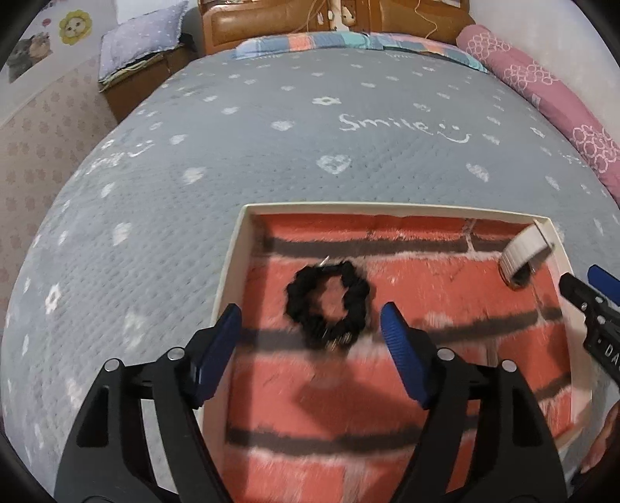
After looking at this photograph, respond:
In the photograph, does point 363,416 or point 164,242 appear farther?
point 164,242

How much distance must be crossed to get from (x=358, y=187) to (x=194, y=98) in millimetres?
569

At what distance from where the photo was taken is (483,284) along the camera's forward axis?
6.66 inches

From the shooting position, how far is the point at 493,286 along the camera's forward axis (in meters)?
0.17

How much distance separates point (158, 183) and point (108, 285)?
163 millimetres

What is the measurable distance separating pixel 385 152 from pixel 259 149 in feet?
0.56

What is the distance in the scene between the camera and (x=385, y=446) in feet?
0.37

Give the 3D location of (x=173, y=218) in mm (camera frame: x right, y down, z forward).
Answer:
(-157, -33, 244)

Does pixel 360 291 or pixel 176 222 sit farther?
pixel 176 222

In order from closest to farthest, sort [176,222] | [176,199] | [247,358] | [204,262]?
[247,358] → [204,262] → [176,222] → [176,199]

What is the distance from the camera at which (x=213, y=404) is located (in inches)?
4.66

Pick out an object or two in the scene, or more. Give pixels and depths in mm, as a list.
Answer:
- black scrunchie (328, 306): 174 mm

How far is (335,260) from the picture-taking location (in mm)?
195

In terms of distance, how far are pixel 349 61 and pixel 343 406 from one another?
34.24 inches

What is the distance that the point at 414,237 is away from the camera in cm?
20.1

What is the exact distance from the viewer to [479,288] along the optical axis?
0.17m

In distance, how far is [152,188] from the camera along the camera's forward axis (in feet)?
0.93

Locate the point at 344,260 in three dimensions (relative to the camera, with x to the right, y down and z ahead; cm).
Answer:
(2.8, 1.1, 19.4)
